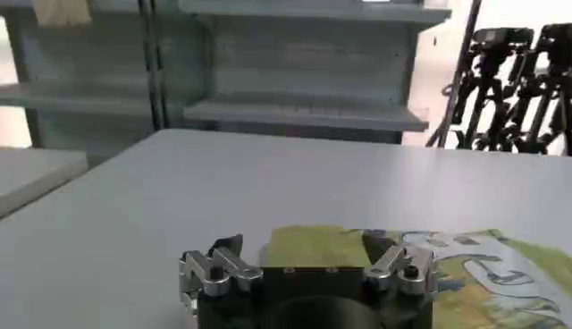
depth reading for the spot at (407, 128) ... 1.05 meters
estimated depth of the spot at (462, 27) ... 1.32 meters
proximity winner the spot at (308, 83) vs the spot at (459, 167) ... The spot at (459, 167)
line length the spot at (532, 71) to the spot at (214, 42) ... 1.27 meters
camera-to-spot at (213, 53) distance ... 1.35 meters
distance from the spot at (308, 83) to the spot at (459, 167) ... 0.96 meters
